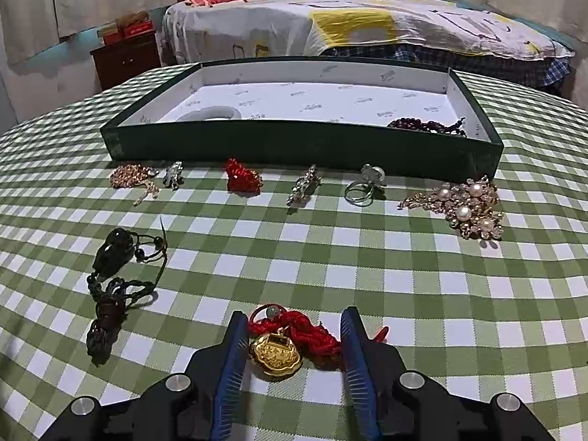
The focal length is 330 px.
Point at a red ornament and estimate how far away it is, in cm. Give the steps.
Location: (241, 178)
Endpoints: (228, 174), (261, 178)
Apparent span = sqrt((261 - 228)**2 + (178 - 174)**2) = 33 px
Actual span ~ 2.2 cm
Depth = focal length * actual span / apparent span = 330 * 2.2 / 33 = 22.0 cm
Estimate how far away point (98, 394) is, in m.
0.12
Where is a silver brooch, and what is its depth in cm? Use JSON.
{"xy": [307, 183], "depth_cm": 20.9}
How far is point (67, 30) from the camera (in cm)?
153.4
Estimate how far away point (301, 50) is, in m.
0.60
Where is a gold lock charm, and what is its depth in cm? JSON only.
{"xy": [274, 352], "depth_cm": 12.5}
